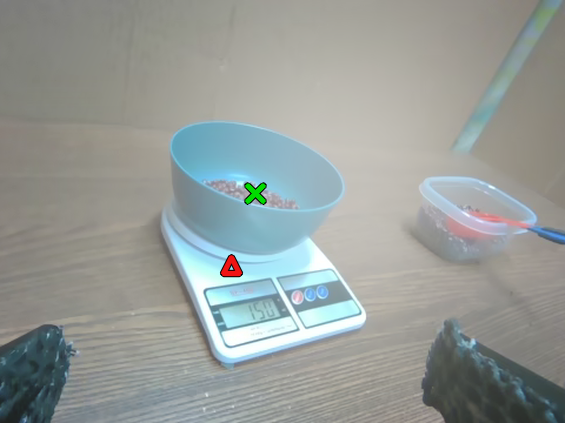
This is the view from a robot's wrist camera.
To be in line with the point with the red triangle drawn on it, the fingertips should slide 2.1 cm to the left.
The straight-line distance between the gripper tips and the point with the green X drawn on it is 33.8 cm.
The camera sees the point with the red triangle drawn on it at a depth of 34.7 cm.
